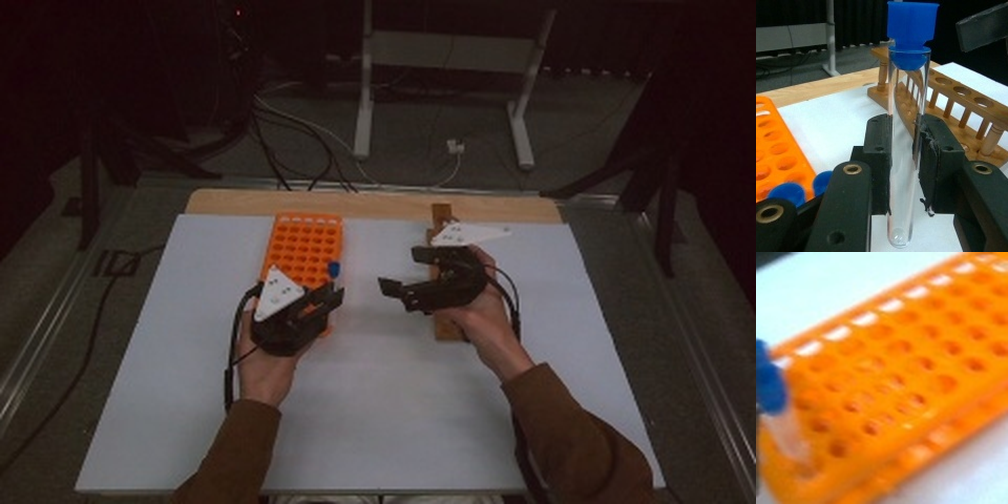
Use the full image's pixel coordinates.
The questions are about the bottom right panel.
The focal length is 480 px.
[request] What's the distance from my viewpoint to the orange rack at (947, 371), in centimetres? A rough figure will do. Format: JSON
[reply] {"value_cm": 28}
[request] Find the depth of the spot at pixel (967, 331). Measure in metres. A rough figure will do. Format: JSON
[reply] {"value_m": 0.31}
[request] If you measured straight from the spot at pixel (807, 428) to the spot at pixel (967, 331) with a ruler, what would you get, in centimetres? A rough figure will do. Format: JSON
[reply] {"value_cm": 12}
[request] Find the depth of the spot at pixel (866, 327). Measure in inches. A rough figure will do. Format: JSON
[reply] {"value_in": 13}
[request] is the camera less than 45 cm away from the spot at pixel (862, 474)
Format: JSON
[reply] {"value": true}
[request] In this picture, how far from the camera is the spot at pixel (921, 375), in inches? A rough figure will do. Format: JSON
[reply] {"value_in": 11}
